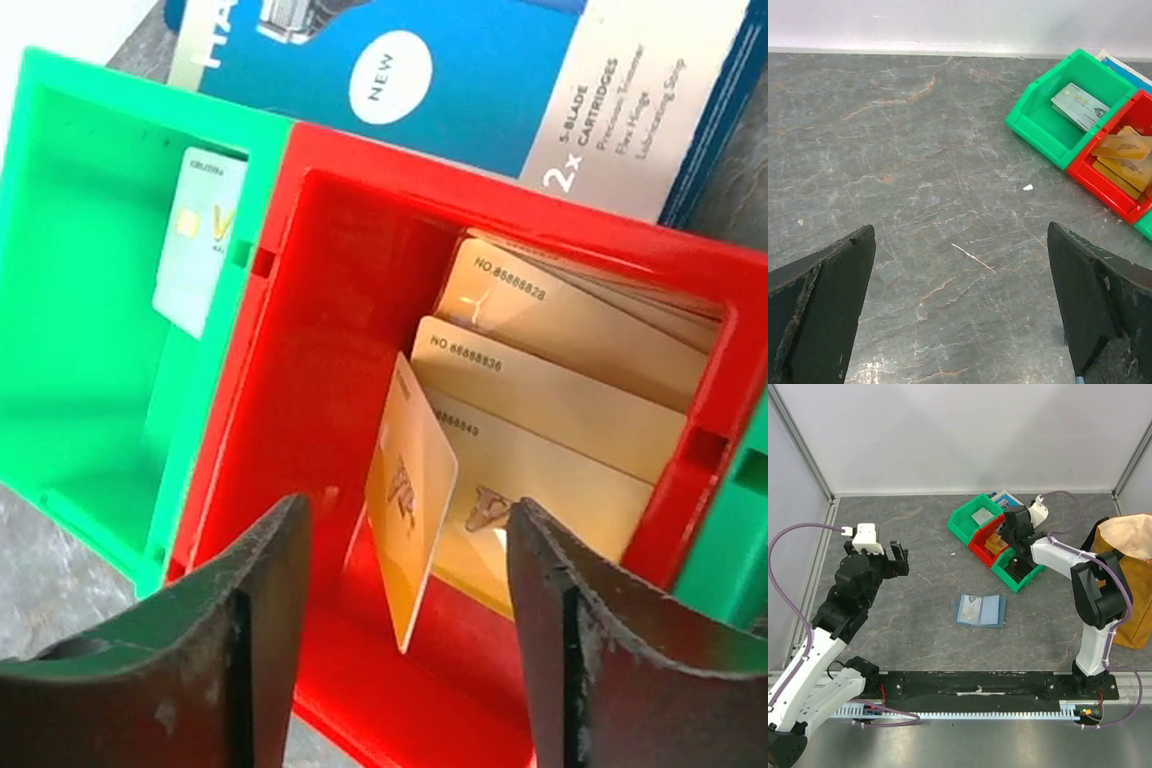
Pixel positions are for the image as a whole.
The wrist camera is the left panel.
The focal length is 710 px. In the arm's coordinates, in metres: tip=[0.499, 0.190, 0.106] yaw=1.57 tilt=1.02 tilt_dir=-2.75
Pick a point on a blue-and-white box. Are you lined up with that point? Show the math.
Blue-and-white box: pixel (564, 74)
Spot straight below the gripper: (447, 509)
Error right in the image: about 0.018 m
Error up in the image: about 0.113 m
Image right, in the arm's axes = (cos(yaw), sin(yaw)) = (cos(1.57), sin(1.57)) = (0.001, 1.000)
Image up, in the arm's axes = (-sin(yaw), cos(yaw)) = (-1.000, 0.001)
Move = error right * image right + error up * image up = 0.018 * (0.001, 1.000) + 0.113 * (-1.000, 0.001) = (-0.113, 0.018) m
New position = tip + move = (0.499, 0.190) + (-0.113, 0.018) = (0.386, 0.208) m
Length of the move = sqrt((-0.113)^2 + 0.018^2) = 0.114 m
Lined up (within 0.02 m)? 0.114 >= 0.02, so no
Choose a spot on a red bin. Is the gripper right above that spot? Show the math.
Red bin: pixel (314, 343)
Spot straight below the gripper: (447, 509)
Error right in the image: about -0.046 m
Error up in the image: about 0.043 m
Image right, in the arm's axes = (cos(yaw), sin(yaw)) = (cos(1.57), sin(1.57)) = (0.001, 1.000)
Image up, in the arm's axes = (-sin(yaw), cos(yaw)) = (-1.000, 0.001)
Move = error right * image right + error up * image up = -0.046 * (0.001, 1.000) + 0.043 * (-1.000, 0.001) = (-0.043, -0.046) m
New position = tip + move = (0.499, 0.190) + (-0.043, -0.046) = (0.456, 0.144) m
Length of the move = sqrt((-0.043)^2 + (-0.046)^2) = 0.063 m
Lined up (within 0.02 m)? 0.063 >= 0.02, so no
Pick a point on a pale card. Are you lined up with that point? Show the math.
Pale card: pixel (207, 236)
Spot straight below the gripper: (447, 509)
Error right in the image: about -0.122 m
Error up in the image: about 0.094 m
Image right, in the arm's axes = (cos(yaw), sin(yaw)) = (cos(1.57), sin(1.57)) = (0.001, 1.000)
Image up, in the arm's axes = (-sin(yaw), cos(yaw)) = (-1.000, 0.001)
Move = error right * image right + error up * image up = -0.122 * (0.001, 1.000) + 0.094 * (-1.000, 0.001) = (-0.094, -0.122) m
New position = tip + move = (0.499, 0.190) + (-0.094, -0.122) = (0.405, 0.068) m
Length of the move = sqrt((-0.094)^2 + (-0.122)^2) = 0.154 m
Lined up (within 0.02 m)? 0.154 >= 0.02, so no
